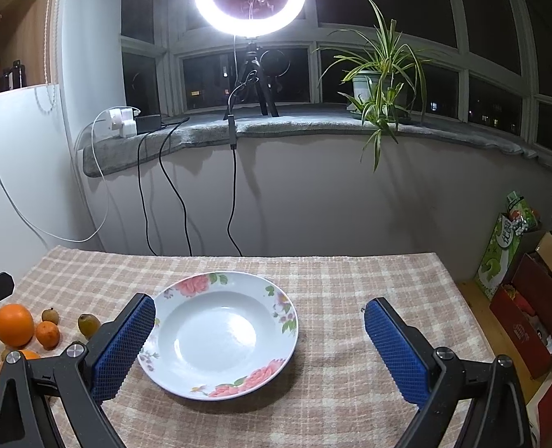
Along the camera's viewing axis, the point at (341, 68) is 1.017 metres out.
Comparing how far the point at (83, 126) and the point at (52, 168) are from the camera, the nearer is the point at (52, 168).
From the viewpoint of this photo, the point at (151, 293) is 0.330 metres away.
